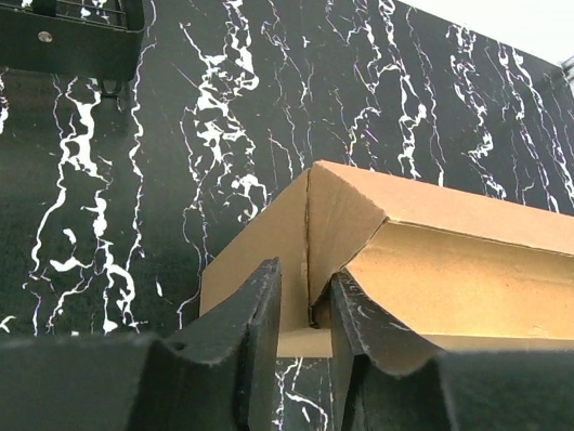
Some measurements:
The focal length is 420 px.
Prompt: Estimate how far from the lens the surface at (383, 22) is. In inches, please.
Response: 21.1 in

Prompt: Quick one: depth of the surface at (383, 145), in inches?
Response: 17.6 in

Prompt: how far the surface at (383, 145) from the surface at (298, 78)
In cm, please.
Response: 11.4 cm

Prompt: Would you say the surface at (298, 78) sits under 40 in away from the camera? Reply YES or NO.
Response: YES

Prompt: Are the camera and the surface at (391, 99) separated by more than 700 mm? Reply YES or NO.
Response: NO

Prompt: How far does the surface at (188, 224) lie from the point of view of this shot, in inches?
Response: 13.0 in

